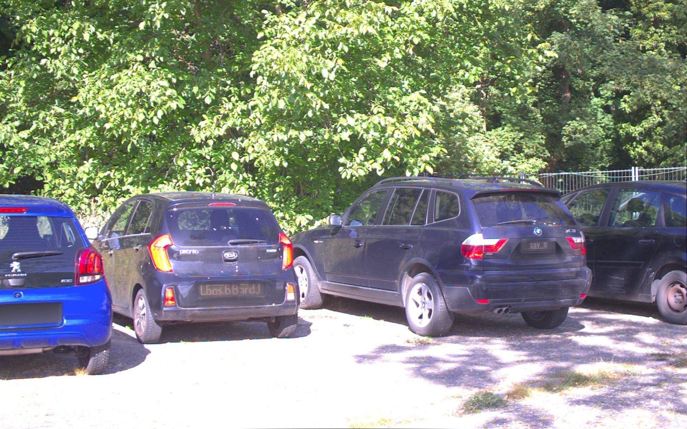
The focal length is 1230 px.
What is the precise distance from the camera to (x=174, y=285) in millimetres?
11602

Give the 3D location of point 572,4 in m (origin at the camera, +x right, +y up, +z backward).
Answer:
(7.15, 6.32, -37.92)

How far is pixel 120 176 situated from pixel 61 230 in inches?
468

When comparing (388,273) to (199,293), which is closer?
(199,293)

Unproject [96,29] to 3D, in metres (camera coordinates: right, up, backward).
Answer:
(-4.09, 3.01, -20.50)

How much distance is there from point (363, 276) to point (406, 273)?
0.90 m

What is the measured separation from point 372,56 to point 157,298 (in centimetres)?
951

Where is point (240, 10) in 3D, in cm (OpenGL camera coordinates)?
(-171, 338, -2092)

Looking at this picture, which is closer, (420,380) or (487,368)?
(420,380)

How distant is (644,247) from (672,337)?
5.36ft

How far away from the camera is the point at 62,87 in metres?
22.7

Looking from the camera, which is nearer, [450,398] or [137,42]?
[450,398]

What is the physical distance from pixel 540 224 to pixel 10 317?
5.56 meters

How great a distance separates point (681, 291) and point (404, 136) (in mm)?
6971

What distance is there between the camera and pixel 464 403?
9.16 m

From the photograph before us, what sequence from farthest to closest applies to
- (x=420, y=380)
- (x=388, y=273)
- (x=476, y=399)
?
(x=388, y=273), (x=420, y=380), (x=476, y=399)

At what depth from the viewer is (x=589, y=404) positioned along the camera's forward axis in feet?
30.1

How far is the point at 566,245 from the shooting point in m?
12.6

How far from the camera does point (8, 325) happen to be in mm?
9469

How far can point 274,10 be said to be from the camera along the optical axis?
78.4 feet

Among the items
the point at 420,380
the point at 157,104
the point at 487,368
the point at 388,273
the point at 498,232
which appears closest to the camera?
the point at 420,380

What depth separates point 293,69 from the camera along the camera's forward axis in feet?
59.7

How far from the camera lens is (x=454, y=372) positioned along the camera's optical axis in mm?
10548
